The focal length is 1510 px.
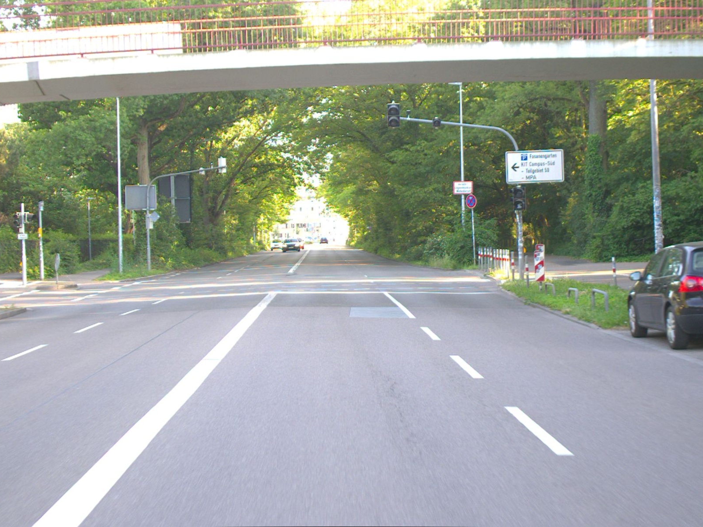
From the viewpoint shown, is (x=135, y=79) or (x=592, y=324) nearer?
(x=592, y=324)

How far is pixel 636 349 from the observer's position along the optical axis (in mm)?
21265

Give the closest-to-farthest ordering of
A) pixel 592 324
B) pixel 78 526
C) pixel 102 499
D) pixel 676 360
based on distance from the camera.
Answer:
pixel 78 526 < pixel 102 499 < pixel 676 360 < pixel 592 324

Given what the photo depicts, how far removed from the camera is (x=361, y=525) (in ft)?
26.0

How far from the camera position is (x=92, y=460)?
1035 centimetres

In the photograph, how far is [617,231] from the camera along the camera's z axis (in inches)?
2662

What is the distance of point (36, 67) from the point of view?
111 ft

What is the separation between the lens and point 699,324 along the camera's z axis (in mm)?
20860

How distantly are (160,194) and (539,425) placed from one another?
216 feet

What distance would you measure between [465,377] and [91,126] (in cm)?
5930

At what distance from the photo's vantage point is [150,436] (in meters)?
11.5

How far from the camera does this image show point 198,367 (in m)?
17.5

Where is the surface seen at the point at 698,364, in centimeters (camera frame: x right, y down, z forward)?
(431, 125, 1871)

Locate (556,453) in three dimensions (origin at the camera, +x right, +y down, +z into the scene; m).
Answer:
(1.47, 1.35, 10.80)

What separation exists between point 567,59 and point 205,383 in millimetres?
20709

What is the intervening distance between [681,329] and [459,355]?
377 cm

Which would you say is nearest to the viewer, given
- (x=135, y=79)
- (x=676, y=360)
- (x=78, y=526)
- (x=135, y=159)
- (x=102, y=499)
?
(x=78, y=526)

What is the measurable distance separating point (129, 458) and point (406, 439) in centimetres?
216

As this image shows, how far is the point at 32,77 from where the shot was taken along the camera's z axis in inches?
1330

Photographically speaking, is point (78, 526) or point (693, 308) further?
point (693, 308)

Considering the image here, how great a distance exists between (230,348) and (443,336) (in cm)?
418

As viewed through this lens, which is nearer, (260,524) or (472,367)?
(260,524)

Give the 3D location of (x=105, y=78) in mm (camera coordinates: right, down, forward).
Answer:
(-5600, -4182, 34248)
